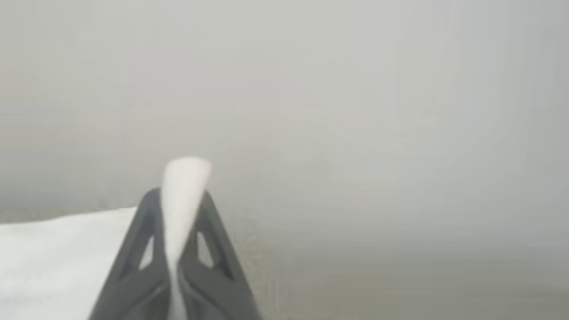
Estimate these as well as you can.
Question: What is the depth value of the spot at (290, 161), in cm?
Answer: It's roughly 47.3 centimeters from the lens.

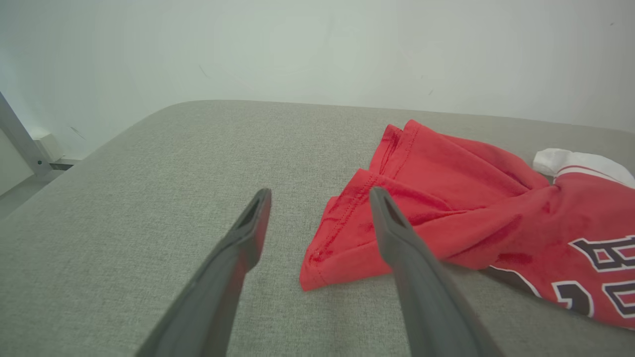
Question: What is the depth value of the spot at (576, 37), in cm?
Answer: It's roughly 52.2 centimeters from the lens.

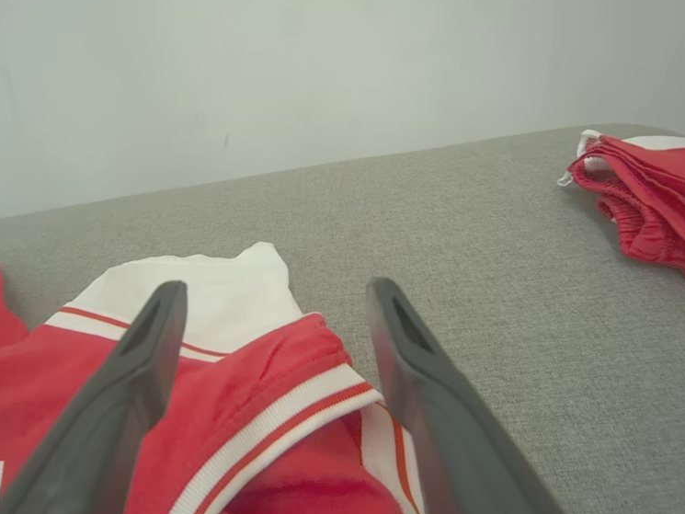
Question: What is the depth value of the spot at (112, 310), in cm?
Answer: It's roughly 22.1 centimeters from the lens.

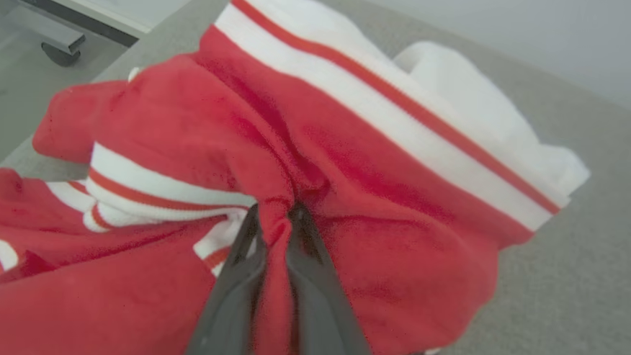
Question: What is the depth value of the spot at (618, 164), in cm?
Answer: It's roughly 28.0 centimeters from the lens.

